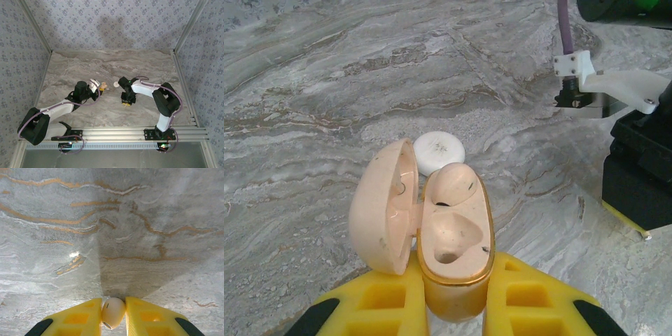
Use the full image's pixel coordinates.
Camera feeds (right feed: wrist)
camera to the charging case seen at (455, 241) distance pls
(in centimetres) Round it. 8 centimetres
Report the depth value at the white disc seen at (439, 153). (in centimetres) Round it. 24 centimetres
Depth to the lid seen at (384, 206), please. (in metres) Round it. 0.07 metres
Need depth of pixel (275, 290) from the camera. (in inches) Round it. 7 inches
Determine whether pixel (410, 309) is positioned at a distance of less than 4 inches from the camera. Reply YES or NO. YES
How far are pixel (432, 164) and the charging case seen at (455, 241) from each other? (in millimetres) 165 millimetres
